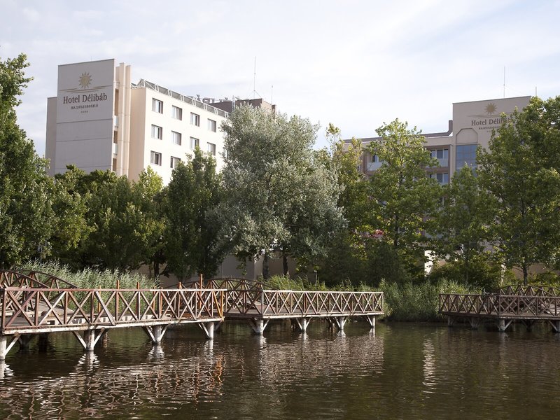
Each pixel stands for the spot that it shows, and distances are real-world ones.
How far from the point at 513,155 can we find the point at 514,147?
494 millimetres

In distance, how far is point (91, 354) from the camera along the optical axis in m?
21.3

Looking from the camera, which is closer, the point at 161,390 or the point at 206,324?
the point at 161,390

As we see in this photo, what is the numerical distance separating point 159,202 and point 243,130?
24.9 feet

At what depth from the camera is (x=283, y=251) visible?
47.0 m

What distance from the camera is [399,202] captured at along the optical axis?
48.8m

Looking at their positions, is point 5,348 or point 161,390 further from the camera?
point 5,348

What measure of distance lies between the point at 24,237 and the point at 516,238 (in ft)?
94.3

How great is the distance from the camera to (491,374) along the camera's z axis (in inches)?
758

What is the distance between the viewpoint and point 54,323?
2027 cm

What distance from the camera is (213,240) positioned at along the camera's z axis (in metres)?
45.8

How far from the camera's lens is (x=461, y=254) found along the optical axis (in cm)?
4791

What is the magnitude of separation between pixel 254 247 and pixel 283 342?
16.8m

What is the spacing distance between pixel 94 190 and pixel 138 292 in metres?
22.4

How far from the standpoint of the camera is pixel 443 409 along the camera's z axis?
1412 cm

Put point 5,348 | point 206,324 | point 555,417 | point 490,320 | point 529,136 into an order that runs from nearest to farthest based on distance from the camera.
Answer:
point 555,417, point 5,348, point 206,324, point 490,320, point 529,136

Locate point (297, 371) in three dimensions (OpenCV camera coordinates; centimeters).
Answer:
(46, 429, 1928)

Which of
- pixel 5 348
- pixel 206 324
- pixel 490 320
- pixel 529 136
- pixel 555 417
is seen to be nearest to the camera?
pixel 555 417

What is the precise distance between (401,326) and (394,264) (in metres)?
7.59

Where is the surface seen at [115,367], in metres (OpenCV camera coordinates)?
(-4.30, 4.13, 18.98)

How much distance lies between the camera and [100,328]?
21.9 m

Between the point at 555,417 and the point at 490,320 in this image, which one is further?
the point at 490,320

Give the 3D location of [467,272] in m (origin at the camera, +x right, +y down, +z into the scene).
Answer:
(11.95, 4.00, 46.28)
